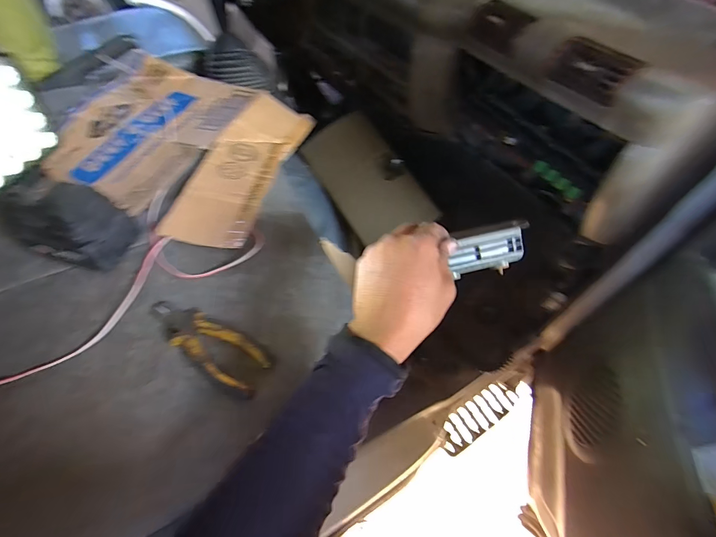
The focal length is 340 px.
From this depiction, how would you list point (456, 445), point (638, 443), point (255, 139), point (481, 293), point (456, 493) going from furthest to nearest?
1. point (456, 493)
2. point (456, 445)
3. point (481, 293)
4. point (255, 139)
5. point (638, 443)

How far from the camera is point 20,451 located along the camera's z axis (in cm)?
30.9

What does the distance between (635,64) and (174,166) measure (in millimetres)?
654

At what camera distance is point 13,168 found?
0.343 m

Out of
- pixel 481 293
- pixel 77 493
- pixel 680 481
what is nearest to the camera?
pixel 77 493

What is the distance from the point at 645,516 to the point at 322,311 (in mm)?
461

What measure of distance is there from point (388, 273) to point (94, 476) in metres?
0.310

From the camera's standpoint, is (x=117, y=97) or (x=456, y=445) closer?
(x=117, y=97)

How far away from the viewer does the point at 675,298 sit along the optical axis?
46.9cm

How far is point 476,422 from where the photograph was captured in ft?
3.475

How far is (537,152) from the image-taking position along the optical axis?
0.617m

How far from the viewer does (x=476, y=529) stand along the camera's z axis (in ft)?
4.027

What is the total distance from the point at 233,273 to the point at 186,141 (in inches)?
11.58

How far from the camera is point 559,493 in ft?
1.929

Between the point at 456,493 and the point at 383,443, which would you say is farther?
the point at 456,493

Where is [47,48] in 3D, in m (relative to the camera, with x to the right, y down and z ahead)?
(-0.724, -0.513, 0.786)

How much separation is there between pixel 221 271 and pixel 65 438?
0.220m

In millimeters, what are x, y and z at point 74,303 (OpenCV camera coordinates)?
(-339, 42, 403)

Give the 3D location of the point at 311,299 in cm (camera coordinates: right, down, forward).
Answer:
(-6.1, 4.0, 43.5)

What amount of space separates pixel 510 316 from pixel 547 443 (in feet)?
0.935

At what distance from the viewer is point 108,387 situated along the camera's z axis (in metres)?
0.346

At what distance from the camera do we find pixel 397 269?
27.5 centimetres

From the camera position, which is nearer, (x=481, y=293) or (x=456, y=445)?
(x=481, y=293)
